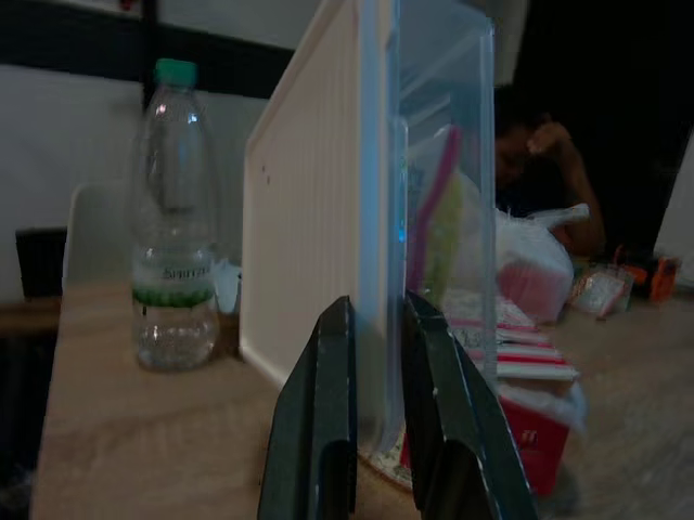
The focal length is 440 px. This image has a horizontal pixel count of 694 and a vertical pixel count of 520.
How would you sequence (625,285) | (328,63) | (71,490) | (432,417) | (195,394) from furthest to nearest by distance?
(625,285) → (195,394) → (71,490) → (328,63) → (432,417)

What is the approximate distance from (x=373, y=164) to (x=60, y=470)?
311mm

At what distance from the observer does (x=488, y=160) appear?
0.485 feet

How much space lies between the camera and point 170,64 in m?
0.346

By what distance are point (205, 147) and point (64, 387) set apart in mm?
245

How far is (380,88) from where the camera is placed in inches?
4.62

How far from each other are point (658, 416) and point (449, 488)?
46.6 cm

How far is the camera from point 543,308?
62.4 centimetres

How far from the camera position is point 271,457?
2.61 inches

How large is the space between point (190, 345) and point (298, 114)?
28.0cm

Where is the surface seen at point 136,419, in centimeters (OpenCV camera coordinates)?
(-17.4, 13.1, 34.4)

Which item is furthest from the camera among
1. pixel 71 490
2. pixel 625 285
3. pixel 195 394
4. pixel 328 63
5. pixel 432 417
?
pixel 625 285

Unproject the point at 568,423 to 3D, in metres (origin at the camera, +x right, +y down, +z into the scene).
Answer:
(0.140, 0.110, 0.284)

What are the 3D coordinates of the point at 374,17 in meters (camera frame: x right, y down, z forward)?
(0.005, -0.065, 0.119)

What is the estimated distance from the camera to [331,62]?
0.500ft

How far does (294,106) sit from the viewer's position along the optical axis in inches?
7.82

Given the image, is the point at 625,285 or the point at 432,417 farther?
the point at 625,285

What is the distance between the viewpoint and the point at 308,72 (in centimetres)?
17.7

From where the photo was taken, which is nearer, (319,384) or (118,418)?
(319,384)

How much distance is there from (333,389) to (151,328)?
0.344 metres

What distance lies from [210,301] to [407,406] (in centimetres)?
34.7

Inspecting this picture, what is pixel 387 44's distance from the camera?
0.384ft
